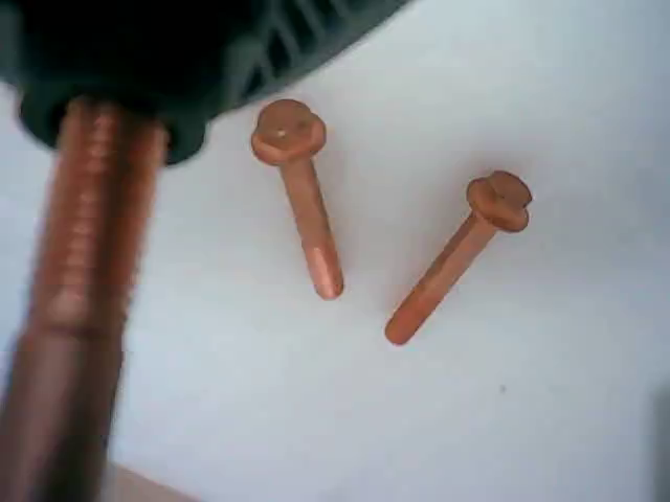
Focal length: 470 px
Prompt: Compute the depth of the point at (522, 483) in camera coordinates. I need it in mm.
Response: approximately 213 mm

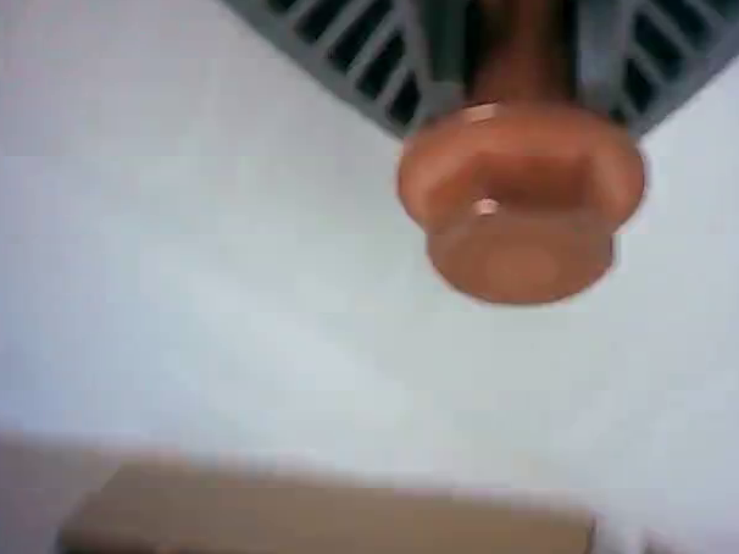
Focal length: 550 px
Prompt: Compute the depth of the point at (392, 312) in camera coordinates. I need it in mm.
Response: approximately 298 mm

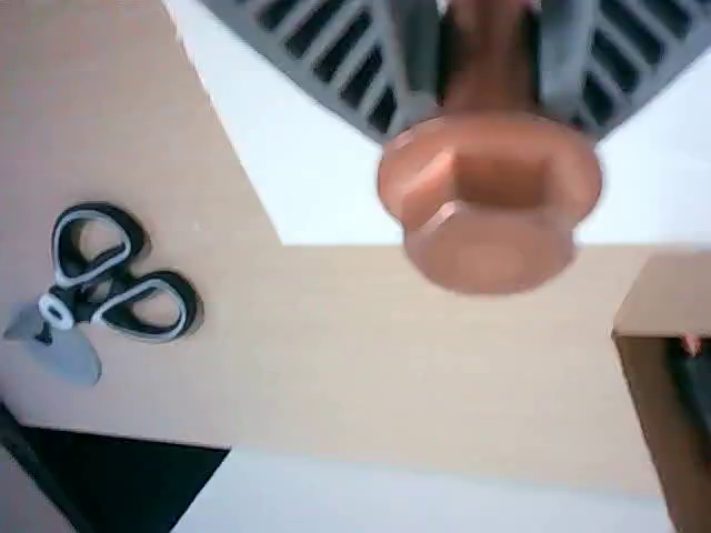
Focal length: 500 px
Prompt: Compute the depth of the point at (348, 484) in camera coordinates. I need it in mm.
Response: approximately 417 mm

